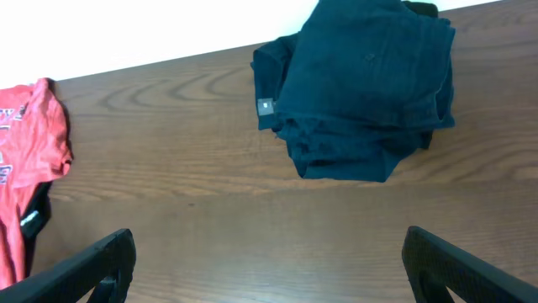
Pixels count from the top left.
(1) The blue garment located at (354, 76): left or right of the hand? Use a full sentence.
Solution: Relative to my fingers, the blue garment located at (354, 76) is on my right.
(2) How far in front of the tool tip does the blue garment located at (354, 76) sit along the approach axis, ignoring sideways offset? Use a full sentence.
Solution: For the fingertips to be even with the blue garment located at (354, 76), the arm must advance 37.3 cm.
